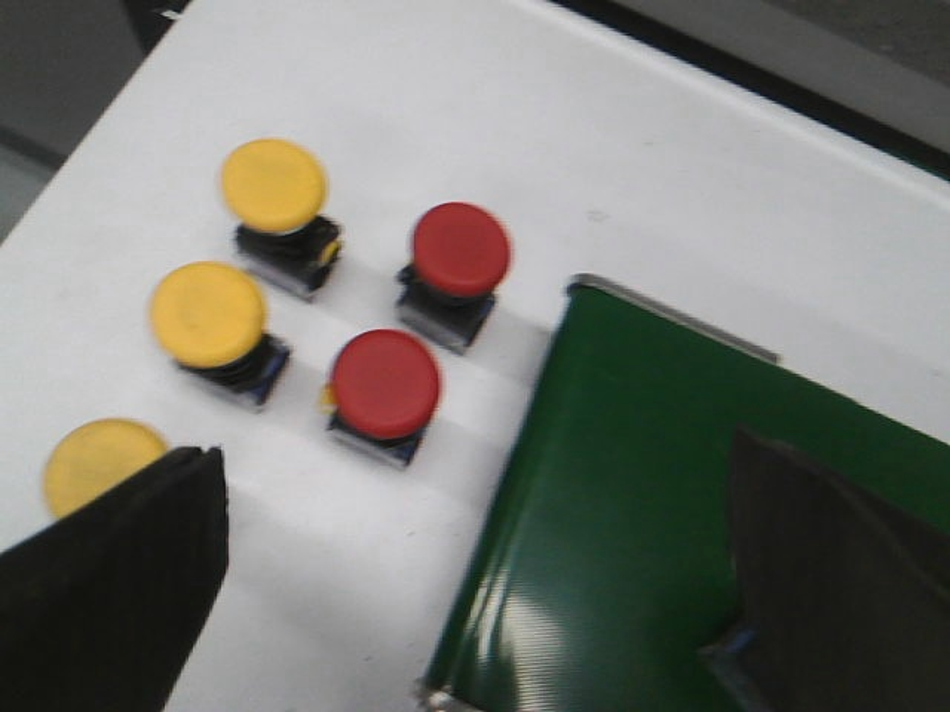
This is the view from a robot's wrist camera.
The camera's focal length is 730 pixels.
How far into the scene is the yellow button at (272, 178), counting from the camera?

The camera is separated from the yellow button at (272, 178) by 26.8cm.

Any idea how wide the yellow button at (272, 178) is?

The real width of the yellow button at (272, 178) is roughly 3.8cm.

